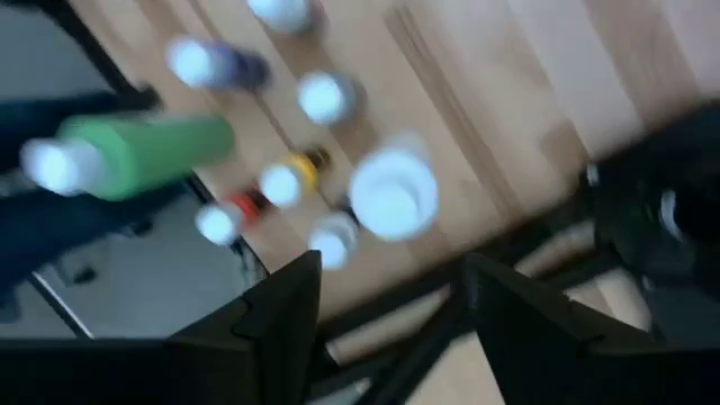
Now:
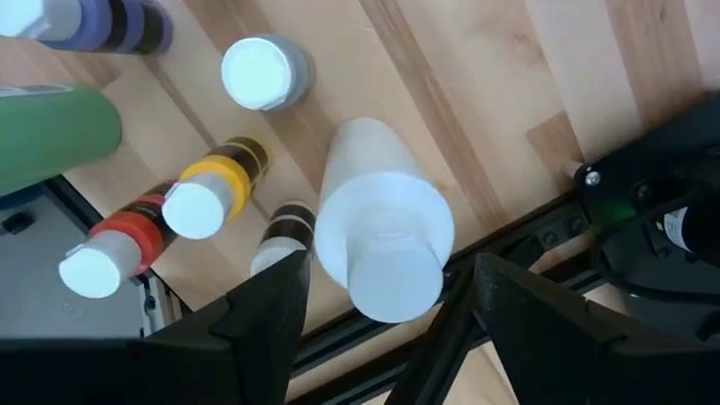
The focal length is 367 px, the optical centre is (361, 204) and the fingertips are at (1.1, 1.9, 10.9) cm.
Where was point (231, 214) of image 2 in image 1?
[303, 199]
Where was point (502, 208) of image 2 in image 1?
[519, 203]
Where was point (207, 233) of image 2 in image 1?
[286, 211]
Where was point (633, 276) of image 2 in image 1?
[649, 263]
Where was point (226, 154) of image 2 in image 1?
[302, 157]
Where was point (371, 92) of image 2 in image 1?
[409, 111]
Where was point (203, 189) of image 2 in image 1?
[284, 182]
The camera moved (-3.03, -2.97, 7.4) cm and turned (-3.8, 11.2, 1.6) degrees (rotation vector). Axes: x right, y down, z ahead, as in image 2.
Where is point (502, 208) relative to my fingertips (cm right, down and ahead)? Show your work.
Match in image 1: (519, 203)
Lens distortion: small
With the camera's turn undone = (519, 203) rotated by (3.8, -11.2, -1.6) degrees = (440, 176)
Disparity in x = 440 − 502 = -62 px
Pixels from centre = 440 − 361 = 79 px
Depth = (focal length × move right − pixels from centre × move ahead) / disparity = (367 × (-3.03) − 79 × 7.4) / (-62) = (-1112.01 − 584.6) / (-62) = -1696.61 / (-62) = 27.4 cm
Right of the camera = (x − centre x) × depth / focal length = (502 − 361) × 27.4 / 367 = 10.5 cm
Down from the camera = (y − centre y) × depth / focal length = (208 − 204) × 27.4 / 367 = 0.3 cm
From the fingertips = (right, down, depth) − fingertips = (10.5, 0.3, 27.4) − (1.1, 1.9, 10.9) = (9.4, -1.6, 16.5) cm
Would closing now pinch that exact spot? no
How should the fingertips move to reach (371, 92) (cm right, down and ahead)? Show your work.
Match in image 1: (409, 111)
Lens distortion: small
With the camera's turn undone = (409, 111) rotated by (3.8, -11.2, -1.6) degrees = (334, 85)
Disparity in x = 334 − 371 = -37 px
Pixels from centre = 334 − 361 = -27 px
Depth = (focal length × move right − pixels from centre × move ahead) / disparity = (367 × (-3.03) − (-27) × 7.4) / (-37) = (-1112.01 − (-199.8)) / (-37) = -912.21 / (-37) = 24.7 cm
Right of the camera = (x − centre x) × depth / focal length = (371 − 361) × 24.7 / 367 = 0.7 cm
Down from the camera = (y − centre y) × depth / focal length = (92 − 204) × 24.7 / 367 = -7.5 cm
From the fingertips = (right, down, depth) − fingertips = (0.7, -7.5, 24.7) − (1.1, 1.9, 10.9) = (-0.4, -9.4, 13.8) cm
Would closing now pinch that exact spot? no
